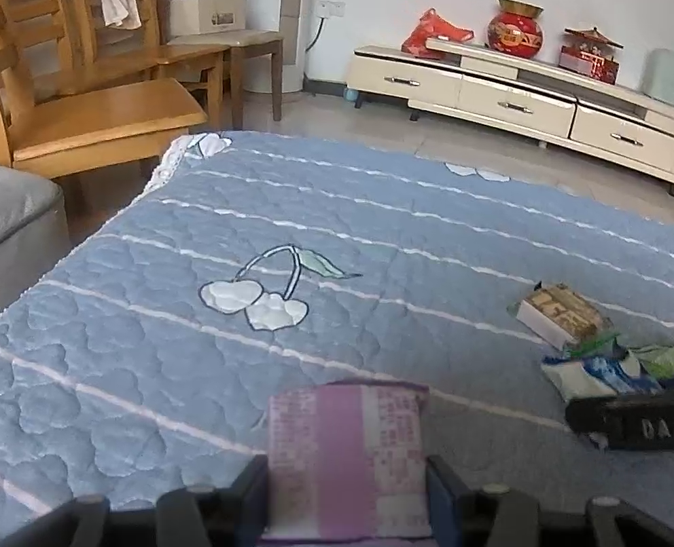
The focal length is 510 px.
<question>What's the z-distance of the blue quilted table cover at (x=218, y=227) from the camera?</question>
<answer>Roughly 33 cm.</answer>
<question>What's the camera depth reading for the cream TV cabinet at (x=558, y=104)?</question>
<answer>Roughly 214 cm.</answer>
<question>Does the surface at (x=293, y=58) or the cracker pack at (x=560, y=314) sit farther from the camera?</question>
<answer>The surface at (x=293, y=58).</answer>
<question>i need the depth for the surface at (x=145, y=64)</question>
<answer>Roughly 137 cm.</answer>
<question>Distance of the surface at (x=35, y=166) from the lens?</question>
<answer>Roughly 66 cm.</answer>
